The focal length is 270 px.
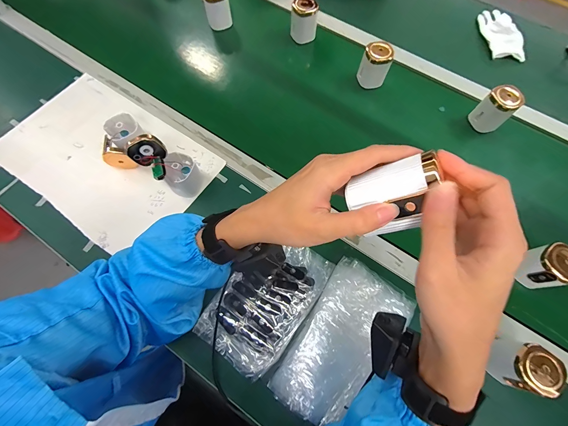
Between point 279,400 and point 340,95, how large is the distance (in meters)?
0.611

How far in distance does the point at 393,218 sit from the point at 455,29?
754 millimetres

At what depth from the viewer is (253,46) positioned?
2.204 feet

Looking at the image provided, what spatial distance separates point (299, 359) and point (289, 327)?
45 mm

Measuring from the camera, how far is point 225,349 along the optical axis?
0.400m

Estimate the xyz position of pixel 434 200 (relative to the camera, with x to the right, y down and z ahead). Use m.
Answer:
(0.104, -0.008, 0.186)

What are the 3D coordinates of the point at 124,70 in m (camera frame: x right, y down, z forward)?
(-0.603, -0.536, 1.014)

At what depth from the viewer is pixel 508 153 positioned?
1.866 ft

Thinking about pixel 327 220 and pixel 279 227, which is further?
pixel 279 227

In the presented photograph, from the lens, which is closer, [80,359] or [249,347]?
[80,359]

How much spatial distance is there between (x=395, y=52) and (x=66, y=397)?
0.738m

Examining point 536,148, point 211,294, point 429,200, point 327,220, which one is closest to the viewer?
point 429,200

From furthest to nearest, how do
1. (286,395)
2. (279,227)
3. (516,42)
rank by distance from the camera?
(516,42), (286,395), (279,227)

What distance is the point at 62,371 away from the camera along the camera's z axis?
245 millimetres

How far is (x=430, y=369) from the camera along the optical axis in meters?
0.222

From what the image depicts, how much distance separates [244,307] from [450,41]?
801 mm

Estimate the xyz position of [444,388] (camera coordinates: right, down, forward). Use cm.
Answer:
(12.5, 13.7, 20.9)

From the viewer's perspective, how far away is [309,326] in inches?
15.65

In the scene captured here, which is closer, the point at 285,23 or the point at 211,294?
the point at 211,294

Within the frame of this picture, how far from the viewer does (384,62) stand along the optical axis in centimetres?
55.5

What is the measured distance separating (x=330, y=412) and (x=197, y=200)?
1.271 ft

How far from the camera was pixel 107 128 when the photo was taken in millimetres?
483

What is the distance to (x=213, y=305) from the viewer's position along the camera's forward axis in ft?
1.396
